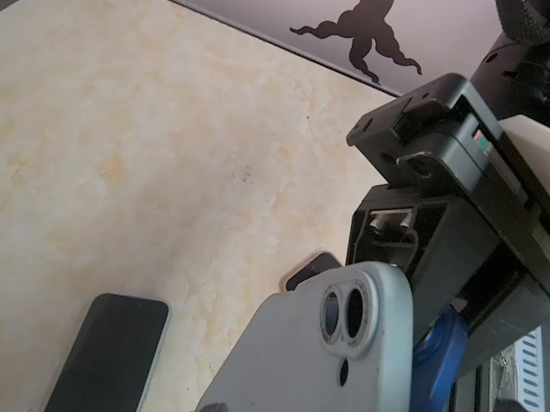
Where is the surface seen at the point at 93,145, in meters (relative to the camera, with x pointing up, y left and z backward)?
(0.069, 0.212, -0.536)

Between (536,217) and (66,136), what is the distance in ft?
1.782

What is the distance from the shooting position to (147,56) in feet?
2.089

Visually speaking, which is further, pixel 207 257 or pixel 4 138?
pixel 4 138

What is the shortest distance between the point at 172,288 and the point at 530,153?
39.5cm

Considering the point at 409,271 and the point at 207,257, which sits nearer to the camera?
the point at 409,271

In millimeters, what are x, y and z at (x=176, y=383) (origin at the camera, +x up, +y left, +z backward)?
(-157, 87, -396)

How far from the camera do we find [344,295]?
0.122 metres

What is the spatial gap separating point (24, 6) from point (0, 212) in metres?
0.344

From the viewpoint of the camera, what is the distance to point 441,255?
11.2 cm

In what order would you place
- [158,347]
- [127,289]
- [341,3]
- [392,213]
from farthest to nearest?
[341,3] → [127,289] → [158,347] → [392,213]

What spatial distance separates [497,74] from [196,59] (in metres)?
0.565

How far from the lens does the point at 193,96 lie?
60.3 centimetres

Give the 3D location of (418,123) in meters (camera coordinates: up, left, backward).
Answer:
(0.026, -0.049, -0.125)

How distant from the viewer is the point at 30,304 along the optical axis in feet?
1.402

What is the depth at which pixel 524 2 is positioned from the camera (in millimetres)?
138

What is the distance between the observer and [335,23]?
70.6cm

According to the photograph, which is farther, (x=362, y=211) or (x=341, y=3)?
(x=341, y=3)

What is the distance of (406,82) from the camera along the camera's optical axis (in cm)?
71.9

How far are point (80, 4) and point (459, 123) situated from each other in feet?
2.362

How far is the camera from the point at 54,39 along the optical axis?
2.074 feet

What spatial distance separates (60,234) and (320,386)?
1.365 feet

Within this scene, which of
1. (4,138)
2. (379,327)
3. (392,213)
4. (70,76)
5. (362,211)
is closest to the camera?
(379,327)
